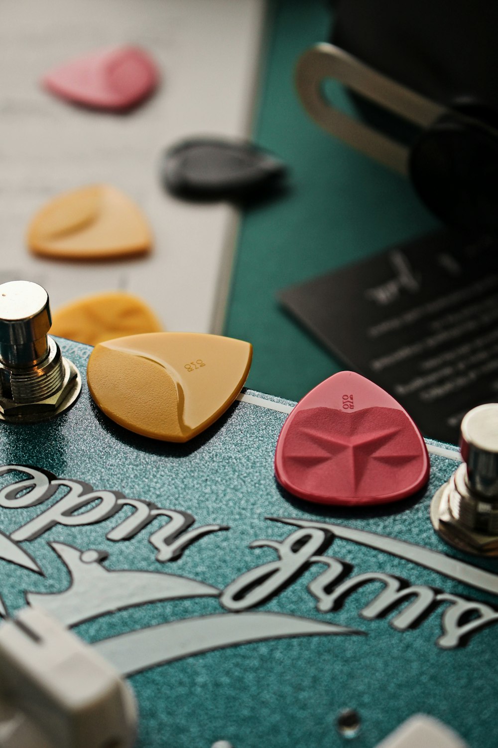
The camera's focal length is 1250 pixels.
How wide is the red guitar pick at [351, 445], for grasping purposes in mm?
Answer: approx. 22 mm
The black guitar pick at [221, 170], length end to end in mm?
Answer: approx. 33 mm
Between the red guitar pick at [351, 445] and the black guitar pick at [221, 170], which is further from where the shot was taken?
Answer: the black guitar pick
